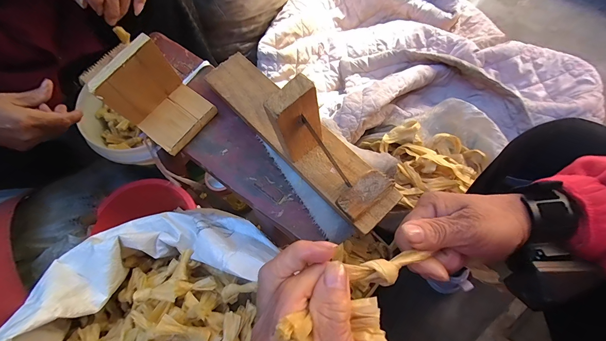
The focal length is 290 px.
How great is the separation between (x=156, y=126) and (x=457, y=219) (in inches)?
13.41

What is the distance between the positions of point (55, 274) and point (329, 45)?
2.554 ft

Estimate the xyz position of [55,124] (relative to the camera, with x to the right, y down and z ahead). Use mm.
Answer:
(-346, -64, 411)

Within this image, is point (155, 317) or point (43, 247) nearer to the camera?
point (155, 317)

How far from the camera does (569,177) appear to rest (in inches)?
10.04

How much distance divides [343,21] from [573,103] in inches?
25.34

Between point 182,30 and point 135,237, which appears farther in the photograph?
point 182,30

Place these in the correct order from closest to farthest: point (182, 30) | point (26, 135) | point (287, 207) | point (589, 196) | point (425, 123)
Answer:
point (589, 196) < point (287, 207) < point (26, 135) < point (182, 30) < point (425, 123)

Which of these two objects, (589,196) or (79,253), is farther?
(79,253)

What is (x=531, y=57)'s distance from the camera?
2.413 feet

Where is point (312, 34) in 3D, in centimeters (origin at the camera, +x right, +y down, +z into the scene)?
(2.6, -38.9, 84.3)

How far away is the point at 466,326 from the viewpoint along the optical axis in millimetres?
633

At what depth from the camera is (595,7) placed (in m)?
0.956

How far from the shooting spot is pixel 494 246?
219mm

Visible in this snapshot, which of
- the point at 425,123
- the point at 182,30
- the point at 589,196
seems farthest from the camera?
the point at 425,123

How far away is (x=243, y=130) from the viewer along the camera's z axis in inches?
14.64

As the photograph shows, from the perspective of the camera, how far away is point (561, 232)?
0.772 ft

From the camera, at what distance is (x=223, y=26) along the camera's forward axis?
0.781 metres

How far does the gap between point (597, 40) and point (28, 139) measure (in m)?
1.424

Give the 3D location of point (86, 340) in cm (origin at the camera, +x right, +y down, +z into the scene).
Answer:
(-24.1, 19.0, 32.8)

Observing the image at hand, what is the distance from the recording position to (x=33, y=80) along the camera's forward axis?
1.798ft

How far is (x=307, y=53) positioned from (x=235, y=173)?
1.876 feet

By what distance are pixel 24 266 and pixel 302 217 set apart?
61.3 centimetres
